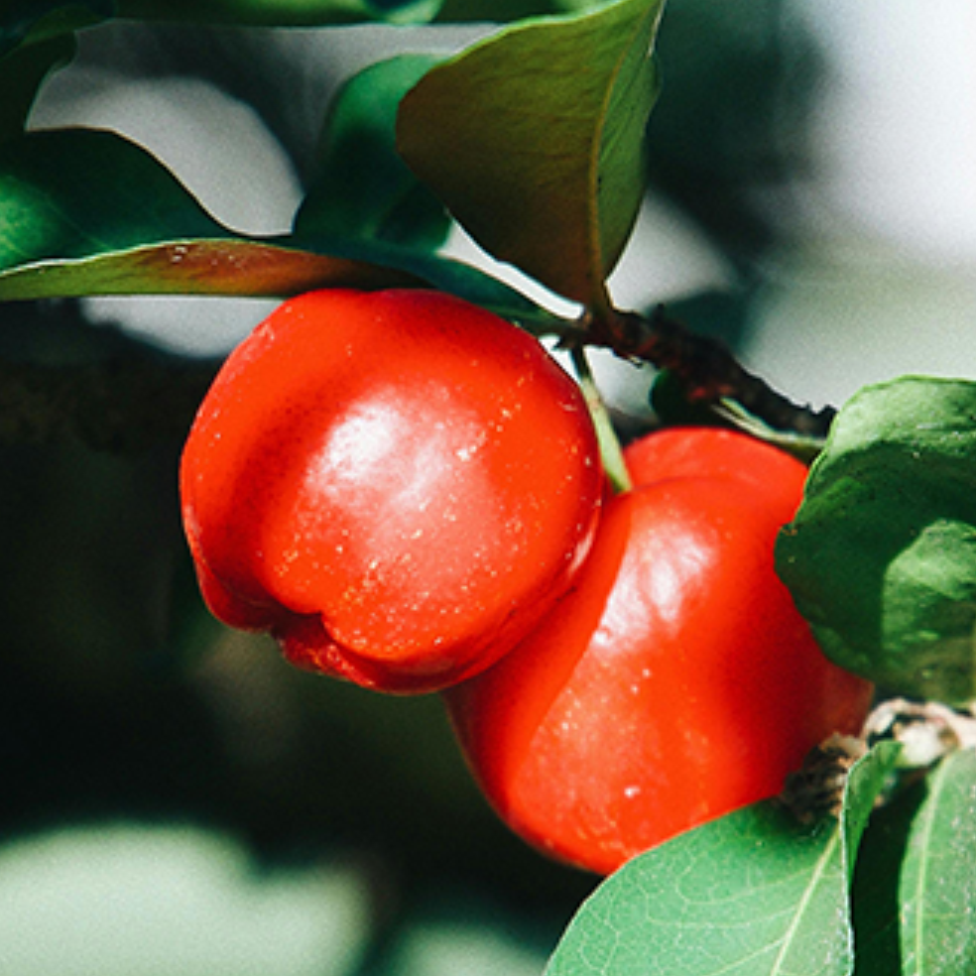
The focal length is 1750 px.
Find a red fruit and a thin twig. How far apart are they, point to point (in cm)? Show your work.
Red fruit: at (662, 665), depth ≈ 8.3 cm
Thin twig: at (700, 370), depth ≈ 9.3 cm
Gap across the image ≈ 1.6 cm
Depth gap = 9.3 − 8.3 = 1.0 cm
Distance = √(gap across the image² + depth gap²) = √(1.6² + 1.0²) = 1.9 cm
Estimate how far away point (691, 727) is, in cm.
8.4
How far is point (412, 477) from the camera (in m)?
0.076
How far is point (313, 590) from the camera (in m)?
0.077
